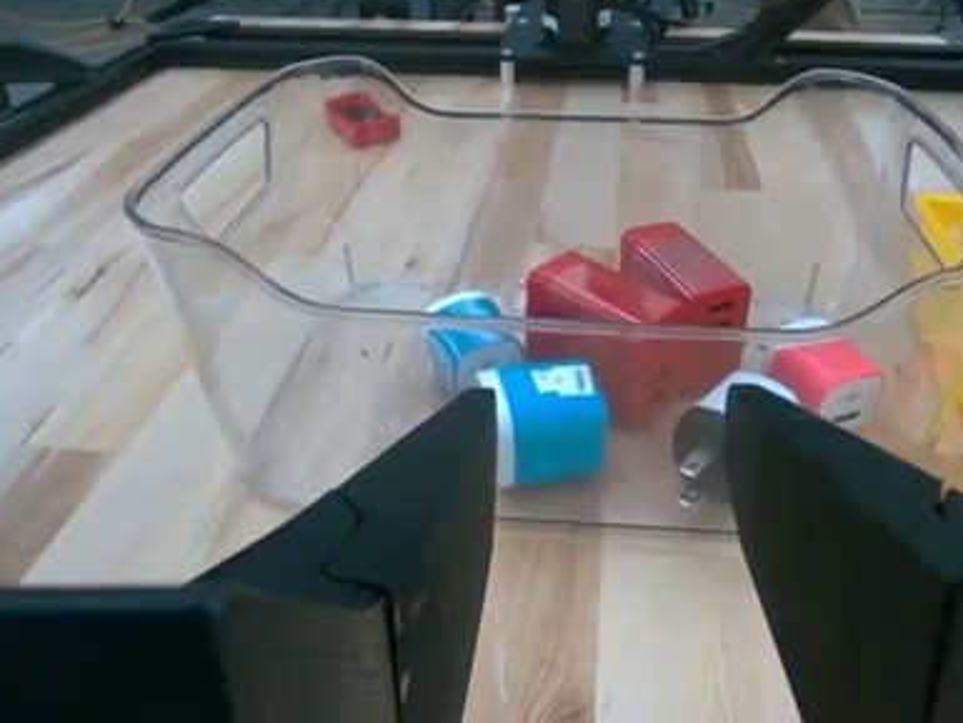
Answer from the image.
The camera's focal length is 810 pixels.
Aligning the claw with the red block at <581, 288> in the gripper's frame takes 0.003 m to the right and 0.051 m down.
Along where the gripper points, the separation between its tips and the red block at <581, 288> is 0.190 m.
